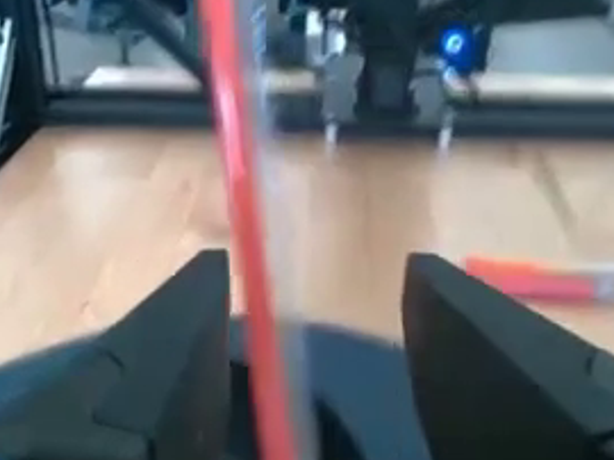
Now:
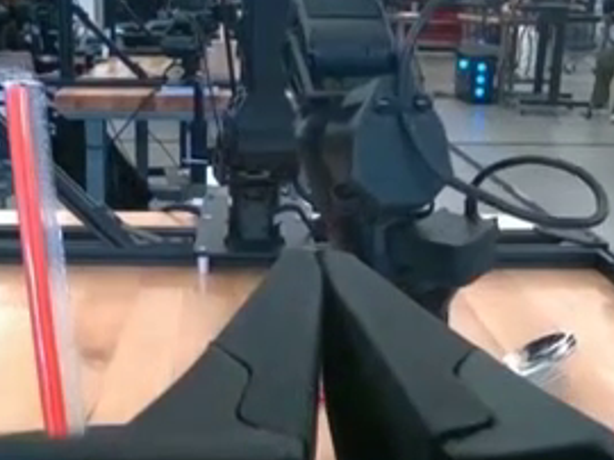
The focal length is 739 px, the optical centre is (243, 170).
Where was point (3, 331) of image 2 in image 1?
[125, 204]
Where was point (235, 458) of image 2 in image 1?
on the gripper
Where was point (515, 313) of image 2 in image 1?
out of view
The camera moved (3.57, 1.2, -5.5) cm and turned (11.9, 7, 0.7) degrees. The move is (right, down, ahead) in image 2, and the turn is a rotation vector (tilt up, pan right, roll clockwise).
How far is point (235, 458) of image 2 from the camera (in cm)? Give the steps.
In image 1: it moves with the camera, so can't triangulate
Depth by eye ≈ 3.3 cm
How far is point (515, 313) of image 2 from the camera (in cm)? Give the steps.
In image 1: out of view, so can't triangulate
Depth by eye ≈ 60.5 cm
